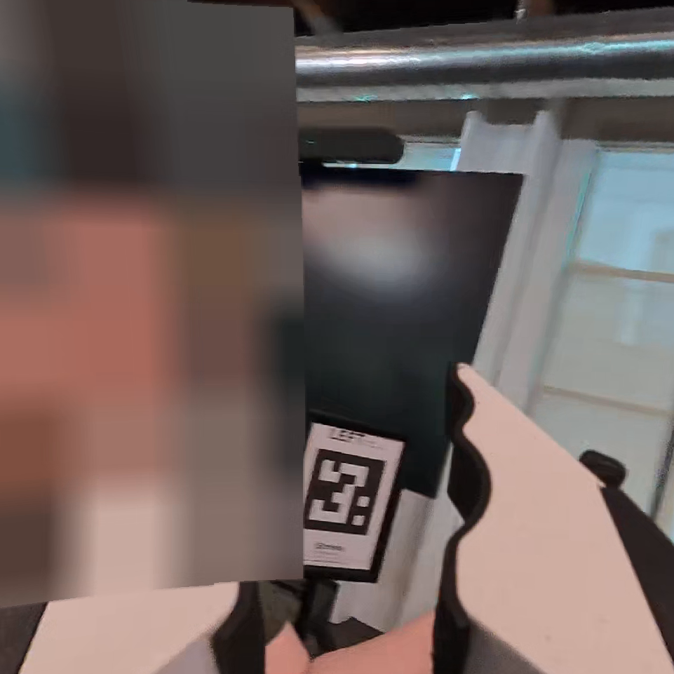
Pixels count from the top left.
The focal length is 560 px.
Depth comparison between point [521, 54] and point [534, 532]: which is farther?
Point [521, 54].
What is the distance between the camera and point [612, 19], in m?
Around 2.46 m.
How far does the camera sit from point [404, 409], in m?
Around 1.67 m.
please estimate depth for point [347, 357]
I need it in m.
Around 1.80 m.
is point [238, 649] further away than 0.034 m from cam
Yes.
what is distance of point [536, 26] to the camera
I need it in m.
Around 2.61 m.
Can you estimate how far point [612, 19] is from point [347, 357], in m?
Around 1.84 m.
